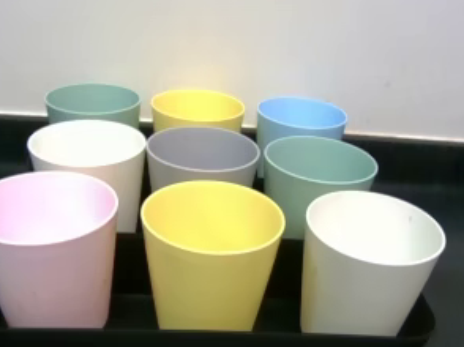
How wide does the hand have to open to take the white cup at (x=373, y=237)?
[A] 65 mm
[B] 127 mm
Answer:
A
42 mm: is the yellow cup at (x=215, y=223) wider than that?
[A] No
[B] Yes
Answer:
B
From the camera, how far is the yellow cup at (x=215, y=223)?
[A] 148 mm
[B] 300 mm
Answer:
B
